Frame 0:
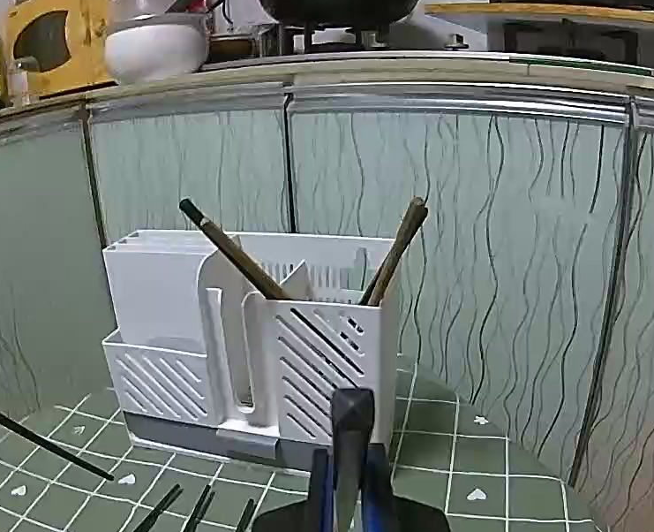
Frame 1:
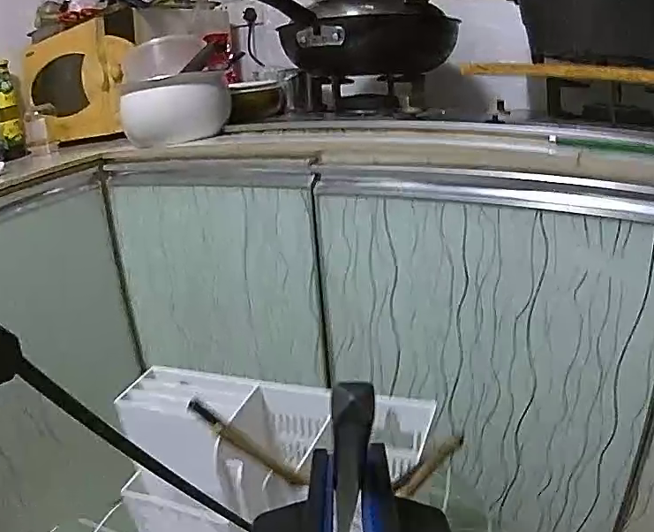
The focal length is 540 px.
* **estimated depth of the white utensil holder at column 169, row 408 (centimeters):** 38.2
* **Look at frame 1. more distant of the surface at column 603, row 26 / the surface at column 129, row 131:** surface at column 129, row 131
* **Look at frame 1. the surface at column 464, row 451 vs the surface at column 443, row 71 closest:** surface at column 464, row 451
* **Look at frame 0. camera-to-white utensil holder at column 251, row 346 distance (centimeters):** 39.3
